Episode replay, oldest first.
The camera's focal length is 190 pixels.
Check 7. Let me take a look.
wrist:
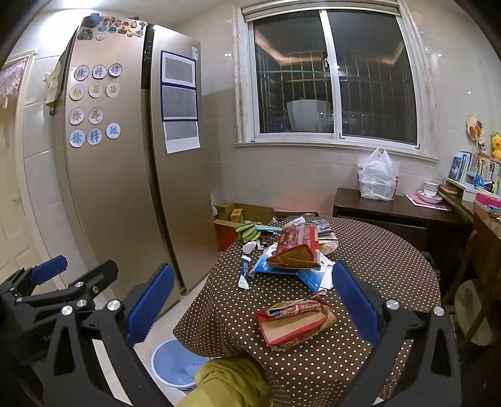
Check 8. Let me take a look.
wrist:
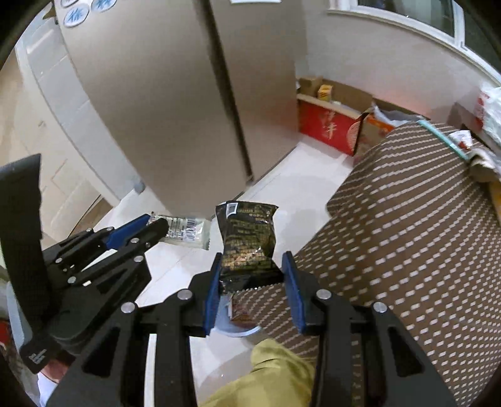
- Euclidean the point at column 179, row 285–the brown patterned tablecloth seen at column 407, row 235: 0.925m
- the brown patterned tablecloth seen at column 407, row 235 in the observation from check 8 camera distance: 0.128m
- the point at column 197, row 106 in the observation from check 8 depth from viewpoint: 0.604m
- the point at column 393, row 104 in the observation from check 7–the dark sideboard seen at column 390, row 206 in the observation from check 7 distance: 0.807m
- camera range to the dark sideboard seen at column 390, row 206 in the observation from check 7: 0.906m
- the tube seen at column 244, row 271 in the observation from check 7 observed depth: 0.409m
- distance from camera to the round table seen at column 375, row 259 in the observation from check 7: 0.411m
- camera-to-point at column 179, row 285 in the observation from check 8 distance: 0.837m
